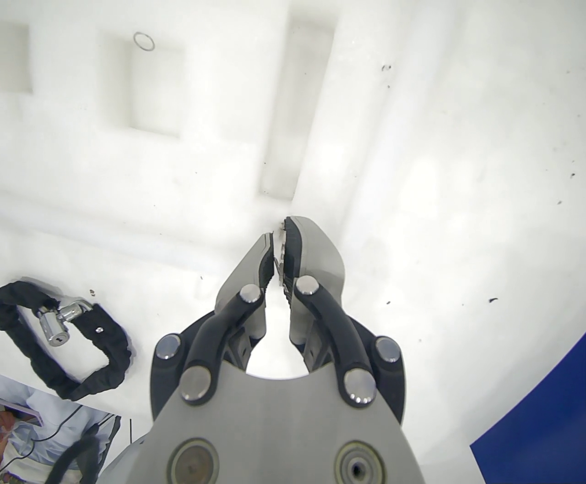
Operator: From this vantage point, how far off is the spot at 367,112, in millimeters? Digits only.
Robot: 137
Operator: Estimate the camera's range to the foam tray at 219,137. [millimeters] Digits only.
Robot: 149
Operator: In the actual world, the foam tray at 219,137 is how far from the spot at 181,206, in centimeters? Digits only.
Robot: 6.4
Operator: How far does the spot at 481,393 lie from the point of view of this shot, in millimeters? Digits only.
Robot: 243
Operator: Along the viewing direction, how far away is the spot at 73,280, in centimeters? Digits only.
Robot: 22.6
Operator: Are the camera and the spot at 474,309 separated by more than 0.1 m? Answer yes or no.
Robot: Yes.
